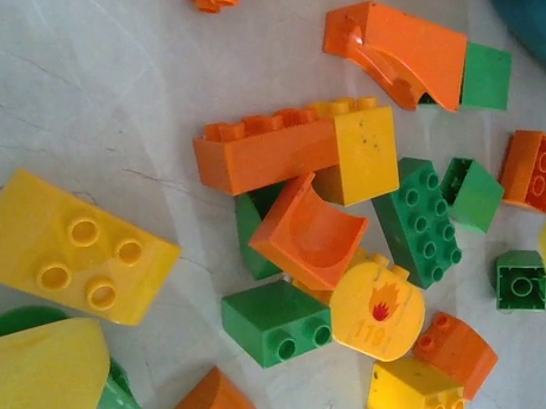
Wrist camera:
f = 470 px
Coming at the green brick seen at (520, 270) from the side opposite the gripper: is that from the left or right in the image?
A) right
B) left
A
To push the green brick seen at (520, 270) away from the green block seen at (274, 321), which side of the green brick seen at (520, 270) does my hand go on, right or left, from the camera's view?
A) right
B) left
B
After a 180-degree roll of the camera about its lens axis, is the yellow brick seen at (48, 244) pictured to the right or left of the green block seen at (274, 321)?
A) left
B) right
B
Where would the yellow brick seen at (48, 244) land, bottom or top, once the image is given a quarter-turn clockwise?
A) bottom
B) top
B
